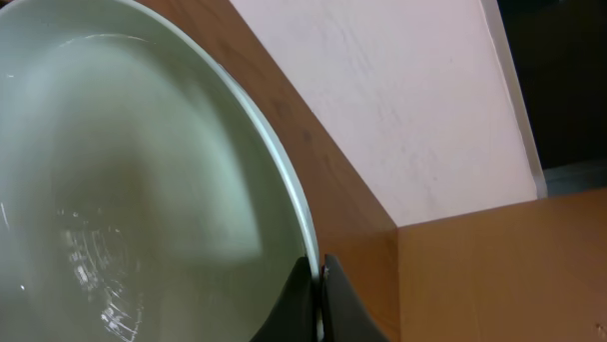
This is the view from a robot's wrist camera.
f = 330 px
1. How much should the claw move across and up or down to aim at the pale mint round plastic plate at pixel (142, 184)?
left 68 millimeters / up 8 millimeters
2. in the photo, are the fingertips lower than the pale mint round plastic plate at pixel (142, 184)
yes
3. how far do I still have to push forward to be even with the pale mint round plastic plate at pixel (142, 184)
roughly 43 millimeters
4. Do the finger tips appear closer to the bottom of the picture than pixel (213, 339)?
no
